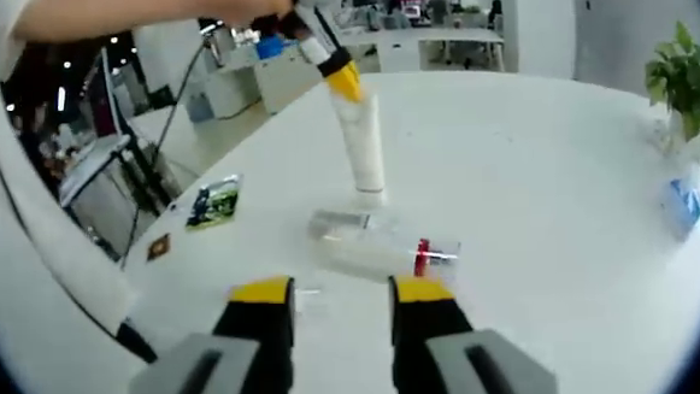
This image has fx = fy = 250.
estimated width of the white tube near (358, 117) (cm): 4.5
